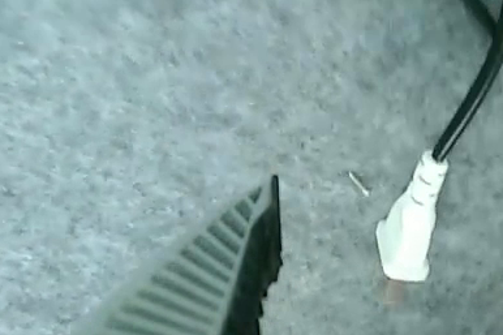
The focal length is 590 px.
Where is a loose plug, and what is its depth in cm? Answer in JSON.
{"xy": [407, 230], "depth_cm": 17.6}
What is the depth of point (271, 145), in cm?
18.2
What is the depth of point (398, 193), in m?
0.192
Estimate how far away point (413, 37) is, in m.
0.165
